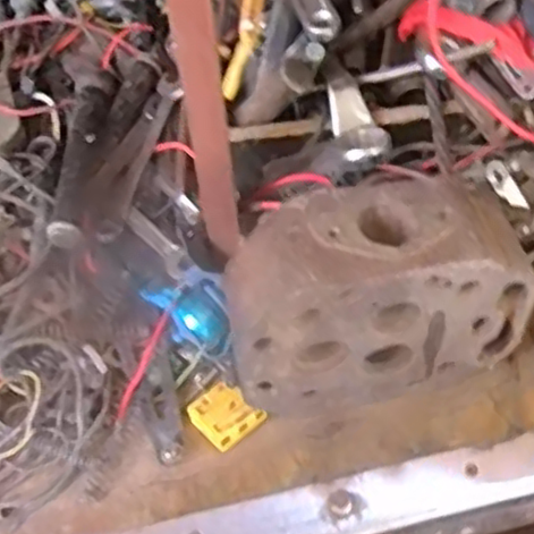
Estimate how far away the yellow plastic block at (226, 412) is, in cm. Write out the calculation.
Edge pixels: (202, 393), (246, 437)
Physical span ≈ 4.6 cm
Span in pixels = √((246 - 202)² + (437 - 393)²) = 62 px
Focal length ≈ 750 px
Depth = focal length · physical span / span in pixels = 750 · 4.6 / 62 = 55.6 cm
